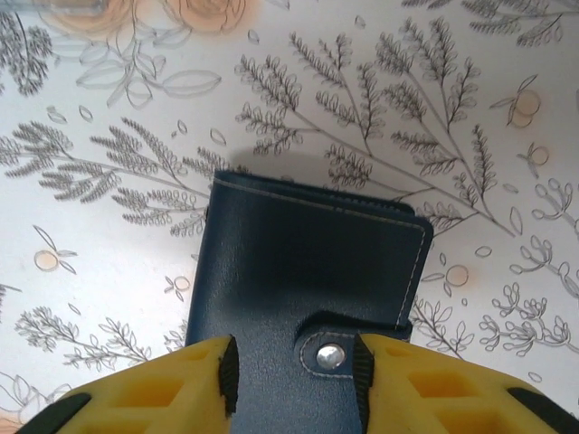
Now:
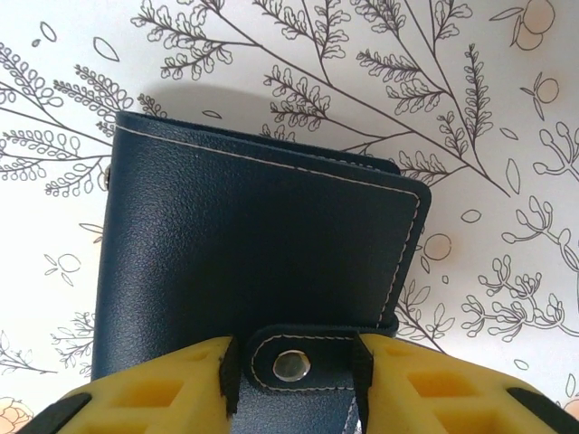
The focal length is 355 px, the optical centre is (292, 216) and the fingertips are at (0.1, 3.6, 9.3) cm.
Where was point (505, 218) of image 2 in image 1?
[511, 253]
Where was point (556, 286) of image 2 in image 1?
[560, 309]
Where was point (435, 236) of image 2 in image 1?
[455, 267]
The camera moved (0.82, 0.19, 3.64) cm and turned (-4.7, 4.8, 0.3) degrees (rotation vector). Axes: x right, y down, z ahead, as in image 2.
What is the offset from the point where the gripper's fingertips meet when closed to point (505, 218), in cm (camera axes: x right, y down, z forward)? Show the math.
In image 1: (511, 253)
Lens distortion: small
With the camera's turn undone = (511, 253) rotated by (4.7, -4.8, -0.3) degrees = (471, 222)
Parallax in x = 471 - 505 = -34 px
Pixels from centre = 471 - 292 = 179 px
Depth = (focal length · move right - pixels from centre · move ahead) / parallax = (355 · 0.82 - 179 · 3.64) / (-34) = (291.1 - 651.56) / (-34) = -360.46 / (-34) = 10.6 cm
Right of the camera = (x - centre x) · depth / focal length = (505 - 292) · 10.6 / 355 = 6.4 cm
Down from the camera = (y - centre y) · depth / focal length = (218 - 216) · 10.6 / 355 = 0.1 cm
Offset = (right, down, depth) - fingertips = (6.4, 0.1, 10.6) - (0.1, 3.6, 9.3) = (6.3, -3.5, 1.3) cm
Between the fingers? no
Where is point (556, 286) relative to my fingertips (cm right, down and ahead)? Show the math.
In image 1: (560, 309)
Lens distortion: small
With the camera's turn undone = (560, 309) rotated by (4.7, -4.8, -0.3) degrees = (512, 273)
Parallax in x = 512 - 556 = -44 px
Pixels from centre = 512 - 292 = 220 px
Depth = (focal length · move right - pixels from centre · move ahead) / parallax = (355 · 0.82 - 220 · 3.64) / (-44) = (291.1 - 800.8) / (-44) = -509.7 / (-44) = 11.6 cm
Right of the camera ≈ 8.8 cm
Down from the camera ≈ 2.3 cm
Offset = (right, down, depth) - fingertips = (8.8, 2.3, 11.6) - (0.1, 3.6, 9.3) = (8.7, -1.3, 2.3) cm
Between the fingers? no
